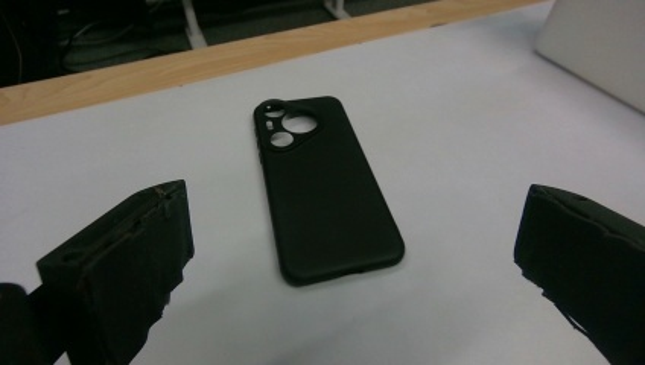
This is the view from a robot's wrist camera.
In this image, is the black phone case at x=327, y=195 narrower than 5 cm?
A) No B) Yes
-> A
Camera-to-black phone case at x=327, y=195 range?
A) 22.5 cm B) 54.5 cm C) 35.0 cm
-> A
